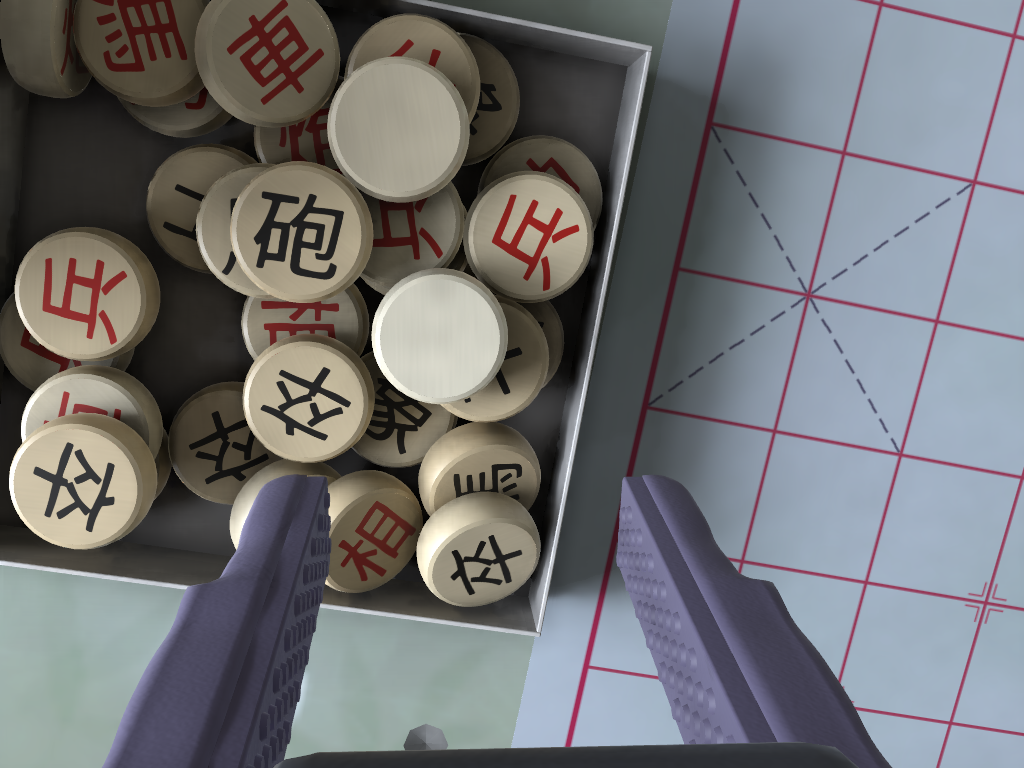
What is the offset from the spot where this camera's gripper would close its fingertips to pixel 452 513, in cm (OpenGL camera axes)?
(-1.2, -1.7, -13.1)

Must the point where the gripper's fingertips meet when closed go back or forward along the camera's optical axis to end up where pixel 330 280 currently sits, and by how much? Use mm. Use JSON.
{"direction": "forward", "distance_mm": 105}

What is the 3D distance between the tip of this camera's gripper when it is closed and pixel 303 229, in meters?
0.13

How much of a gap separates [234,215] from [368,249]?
38mm

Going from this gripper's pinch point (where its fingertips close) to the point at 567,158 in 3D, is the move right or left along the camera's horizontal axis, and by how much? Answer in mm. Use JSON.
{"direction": "right", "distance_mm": 24}

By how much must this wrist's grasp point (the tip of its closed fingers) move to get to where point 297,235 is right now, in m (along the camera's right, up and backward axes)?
(-0.055, 0.066, -0.102)

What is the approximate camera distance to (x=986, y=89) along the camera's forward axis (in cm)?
32.2

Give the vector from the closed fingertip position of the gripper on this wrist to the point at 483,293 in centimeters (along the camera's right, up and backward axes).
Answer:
(-0.2, 5.0, -11.0)

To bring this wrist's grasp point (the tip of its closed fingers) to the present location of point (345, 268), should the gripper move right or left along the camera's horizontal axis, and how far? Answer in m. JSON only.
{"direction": "left", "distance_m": 0.041}

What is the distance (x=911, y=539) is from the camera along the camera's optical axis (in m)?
0.35

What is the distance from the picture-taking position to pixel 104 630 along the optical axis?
1.086 feet

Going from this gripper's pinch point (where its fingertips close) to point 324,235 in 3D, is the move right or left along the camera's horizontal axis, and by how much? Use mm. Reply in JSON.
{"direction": "left", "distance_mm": 47}

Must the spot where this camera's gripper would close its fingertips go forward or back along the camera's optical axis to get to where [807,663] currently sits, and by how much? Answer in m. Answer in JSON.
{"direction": "back", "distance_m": 0.055}

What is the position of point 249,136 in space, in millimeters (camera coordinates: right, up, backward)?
(-85, 80, -305)

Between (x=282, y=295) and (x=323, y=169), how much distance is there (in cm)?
3.8

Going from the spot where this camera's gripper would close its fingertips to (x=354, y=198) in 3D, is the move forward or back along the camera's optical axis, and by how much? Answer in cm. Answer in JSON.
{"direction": "forward", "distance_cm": 10.2}

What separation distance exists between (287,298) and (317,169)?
3.8 centimetres

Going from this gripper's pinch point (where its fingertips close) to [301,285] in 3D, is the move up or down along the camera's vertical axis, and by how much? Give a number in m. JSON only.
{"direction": "up", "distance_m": 0.052}

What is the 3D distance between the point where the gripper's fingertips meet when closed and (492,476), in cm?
13.9

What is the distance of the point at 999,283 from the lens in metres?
0.33
